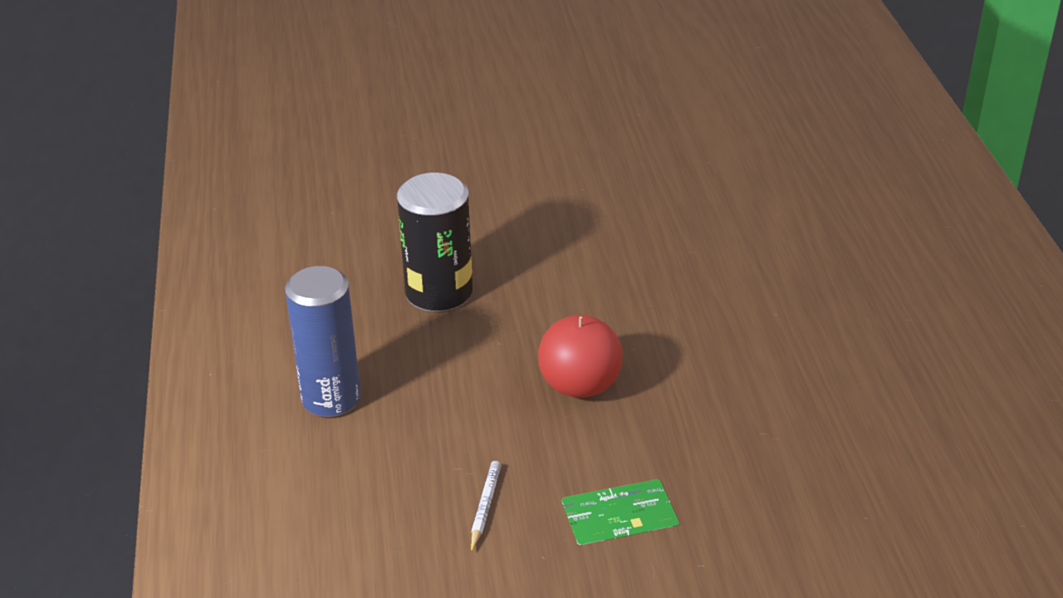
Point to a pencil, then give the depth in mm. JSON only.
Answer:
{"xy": [485, 502], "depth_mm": 1227}

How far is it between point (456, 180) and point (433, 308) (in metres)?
0.127

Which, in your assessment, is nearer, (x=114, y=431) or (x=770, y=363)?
(x=770, y=363)

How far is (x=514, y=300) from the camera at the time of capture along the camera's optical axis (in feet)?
4.750

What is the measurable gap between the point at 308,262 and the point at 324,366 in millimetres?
245

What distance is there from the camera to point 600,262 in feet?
4.902

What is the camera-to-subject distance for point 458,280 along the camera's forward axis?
1.415m

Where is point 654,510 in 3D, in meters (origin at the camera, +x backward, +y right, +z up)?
(-1.227, 0.101, -0.174)

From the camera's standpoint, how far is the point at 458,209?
1367 millimetres

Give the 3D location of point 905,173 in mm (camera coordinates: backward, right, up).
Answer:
(-1612, 404, 136)

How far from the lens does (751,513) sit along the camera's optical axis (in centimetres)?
122.4

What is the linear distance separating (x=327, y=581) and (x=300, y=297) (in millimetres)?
235

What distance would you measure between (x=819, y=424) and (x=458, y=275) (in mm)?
363

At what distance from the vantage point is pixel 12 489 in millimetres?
2474

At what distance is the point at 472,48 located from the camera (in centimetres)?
183.7

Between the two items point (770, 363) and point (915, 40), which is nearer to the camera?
point (770, 363)

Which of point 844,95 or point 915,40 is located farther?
point 915,40

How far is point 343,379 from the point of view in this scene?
1295 mm
